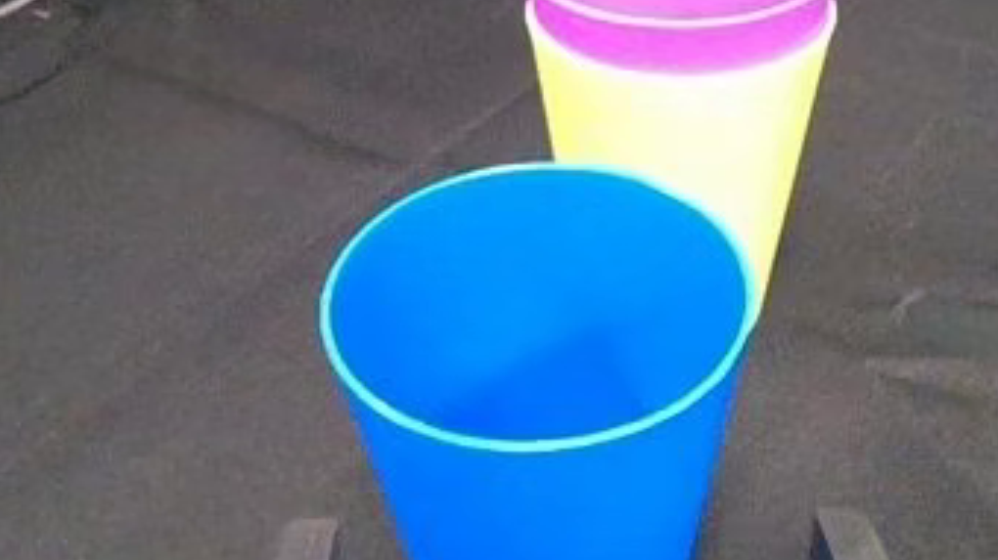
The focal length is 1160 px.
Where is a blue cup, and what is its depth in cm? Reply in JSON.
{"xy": [538, 323], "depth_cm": 21.4}
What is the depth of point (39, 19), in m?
0.437
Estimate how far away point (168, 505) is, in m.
0.245
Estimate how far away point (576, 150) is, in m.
0.242
